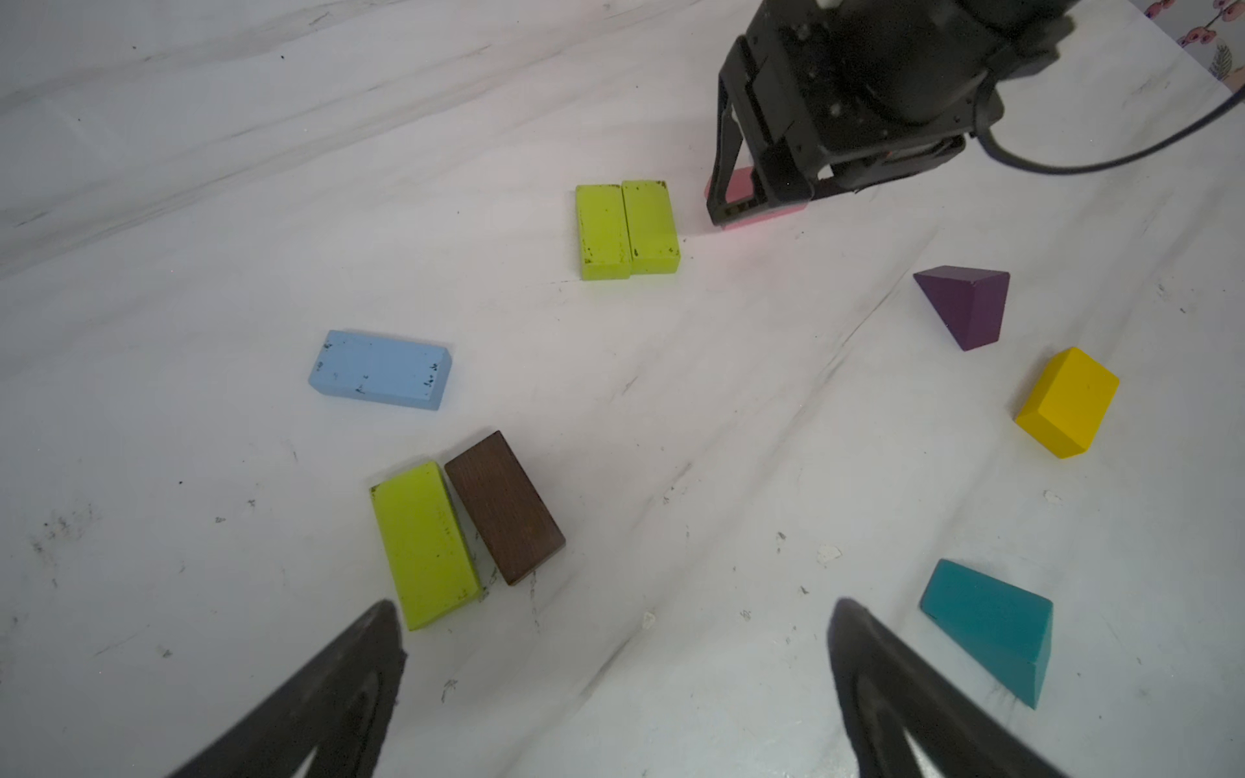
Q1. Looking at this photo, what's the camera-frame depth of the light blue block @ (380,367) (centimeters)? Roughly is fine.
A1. The camera is 22cm from the light blue block @ (380,367).

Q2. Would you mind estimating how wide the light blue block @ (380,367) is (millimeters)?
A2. 32mm or so.

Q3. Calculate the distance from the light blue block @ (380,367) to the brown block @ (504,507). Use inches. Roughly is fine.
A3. Approximately 4in.

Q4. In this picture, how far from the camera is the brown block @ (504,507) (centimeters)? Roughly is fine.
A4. It's roughly 20cm from the lens.

